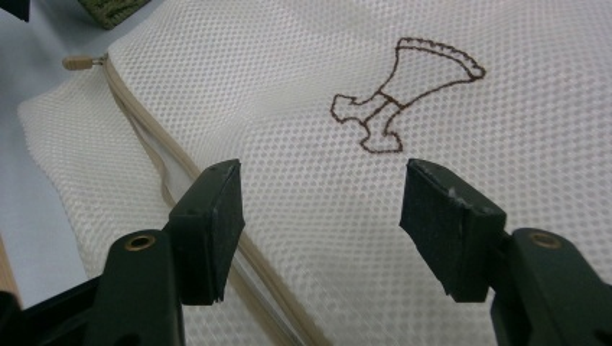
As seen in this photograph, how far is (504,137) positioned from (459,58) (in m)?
0.051

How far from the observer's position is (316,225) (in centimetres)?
14.7

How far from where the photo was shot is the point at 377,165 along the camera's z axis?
0.157 metres

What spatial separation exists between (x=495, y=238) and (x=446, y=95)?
0.113 metres

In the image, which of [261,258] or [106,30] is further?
[106,30]

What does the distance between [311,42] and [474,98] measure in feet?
0.336

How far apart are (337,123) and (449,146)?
0.058 metres

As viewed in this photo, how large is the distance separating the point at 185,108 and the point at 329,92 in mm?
92

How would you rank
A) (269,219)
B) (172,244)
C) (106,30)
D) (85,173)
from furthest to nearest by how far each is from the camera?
(106,30), (85,173), (269,219), (172,244)

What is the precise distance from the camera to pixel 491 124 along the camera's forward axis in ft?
0.508

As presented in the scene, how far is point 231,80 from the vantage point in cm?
20.6

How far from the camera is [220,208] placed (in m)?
0.078

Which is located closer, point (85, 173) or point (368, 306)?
point (368, 306)

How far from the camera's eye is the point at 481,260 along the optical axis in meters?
0.074

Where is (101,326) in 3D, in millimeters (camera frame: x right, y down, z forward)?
(-32, 24, 49)

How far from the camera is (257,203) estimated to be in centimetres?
15.7

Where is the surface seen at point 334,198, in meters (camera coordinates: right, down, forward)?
(0.014, 0.012, 0.153)

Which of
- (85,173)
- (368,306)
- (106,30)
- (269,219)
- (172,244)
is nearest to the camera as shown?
(172,244)

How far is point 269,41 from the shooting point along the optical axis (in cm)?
21.4

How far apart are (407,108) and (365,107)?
0.072 feet

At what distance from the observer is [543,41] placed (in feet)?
0.535

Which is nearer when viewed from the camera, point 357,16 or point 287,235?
point 287,235

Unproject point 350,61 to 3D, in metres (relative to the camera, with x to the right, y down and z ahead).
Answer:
(0.027, -0.067, 0.189)
